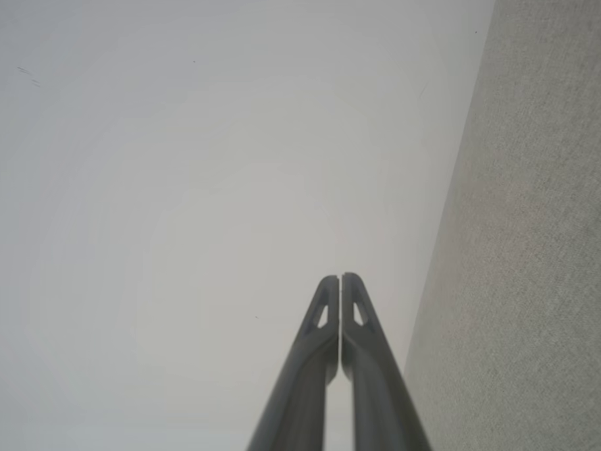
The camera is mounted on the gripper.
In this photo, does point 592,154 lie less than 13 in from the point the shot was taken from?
Yes.
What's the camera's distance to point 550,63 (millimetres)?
183 mm.
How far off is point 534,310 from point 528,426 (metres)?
0.077 m.
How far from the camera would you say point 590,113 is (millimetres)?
147 mm.
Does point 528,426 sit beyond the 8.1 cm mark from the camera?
Yes.
